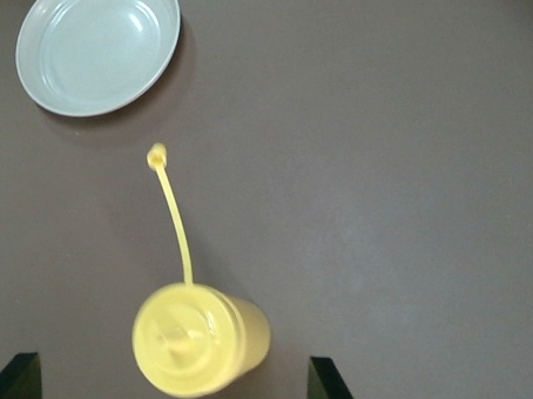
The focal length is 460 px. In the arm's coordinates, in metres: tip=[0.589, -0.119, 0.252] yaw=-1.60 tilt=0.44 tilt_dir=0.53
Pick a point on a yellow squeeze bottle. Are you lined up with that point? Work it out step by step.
Yellow squeeze bottle: at (198, 337)
Going straight down, the gripper lands at: (225, 350)
Offset right in the image ≈ -0.012 m
Offset up in the image ≈ 0.007 m
Image right, in the arm's axes = (cos(yaw), sin(yaw)) = (cos(-1.60), sin(-1.60)) = (-0.029, -1.000)
Image up, in the arm's axes = (-sin(yaw), cos(yaw)) = (1.000, -0.029)
Move = offset right × image right + offset up × image up = -0.012 × (-0.029, -1.000) + 0.007 × (1.000, -0.029) = (0.007, 0.012) m
New position = tip + move = (0.589, -0.119) + (0.007, 0.012) = (0.596, -0.107) m
Length of the move = √(0.007² + 0.012²) = 0.014 m
Lined up (within 0.02 m)? 0.014 < 0.02, so yes
